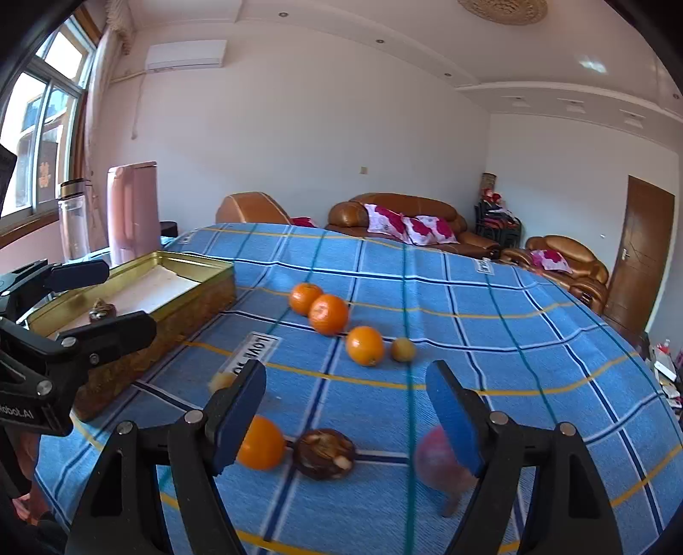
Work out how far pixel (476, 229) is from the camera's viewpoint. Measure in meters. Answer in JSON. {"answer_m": 3.7}
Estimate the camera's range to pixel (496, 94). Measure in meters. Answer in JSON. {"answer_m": 2.6}
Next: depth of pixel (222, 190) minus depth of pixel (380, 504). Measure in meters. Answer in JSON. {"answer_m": 2.1}
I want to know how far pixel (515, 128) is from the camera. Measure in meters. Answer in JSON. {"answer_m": 3.0}
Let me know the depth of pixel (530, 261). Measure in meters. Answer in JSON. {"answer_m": 2.6}
